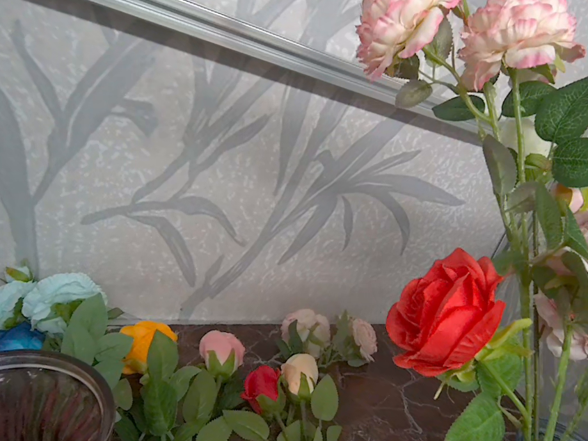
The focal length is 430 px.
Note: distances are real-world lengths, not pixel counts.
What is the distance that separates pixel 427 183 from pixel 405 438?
1.274 feet

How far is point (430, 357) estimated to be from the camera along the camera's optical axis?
25.3 cm

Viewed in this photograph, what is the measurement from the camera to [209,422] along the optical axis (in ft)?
1.594

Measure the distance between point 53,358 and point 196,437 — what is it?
0.829 ft

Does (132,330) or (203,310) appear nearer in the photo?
(132,330)

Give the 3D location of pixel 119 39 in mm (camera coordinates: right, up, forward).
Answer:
(-185, 180, 505)

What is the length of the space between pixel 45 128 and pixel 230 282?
30.8 cm

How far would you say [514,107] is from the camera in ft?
0.955

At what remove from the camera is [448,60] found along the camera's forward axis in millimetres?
308

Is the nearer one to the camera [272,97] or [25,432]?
[25,432]

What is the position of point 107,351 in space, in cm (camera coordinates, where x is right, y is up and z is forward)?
(-19.5, -13.3, 47.4)

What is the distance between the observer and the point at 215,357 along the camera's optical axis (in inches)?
21.71

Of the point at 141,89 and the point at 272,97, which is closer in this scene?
the point at 141,89

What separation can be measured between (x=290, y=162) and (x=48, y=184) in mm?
298

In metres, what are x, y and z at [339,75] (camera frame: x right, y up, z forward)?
(0.062, 0.173, 0.570)

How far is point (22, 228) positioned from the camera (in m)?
0.558

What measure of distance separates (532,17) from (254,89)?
1.216 ft

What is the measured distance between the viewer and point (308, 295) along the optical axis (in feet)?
2.473

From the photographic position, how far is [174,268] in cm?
64.8

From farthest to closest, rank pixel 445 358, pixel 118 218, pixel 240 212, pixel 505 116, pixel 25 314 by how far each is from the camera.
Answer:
pixel 240 212 > pixel 118 218 > pixel 25 314 > pixel 505 116 > pixel 445 358

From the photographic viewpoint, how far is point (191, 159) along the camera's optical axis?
587mm

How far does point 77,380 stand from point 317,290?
518 millimetres

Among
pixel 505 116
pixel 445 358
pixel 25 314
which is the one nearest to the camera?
pixel 445 358
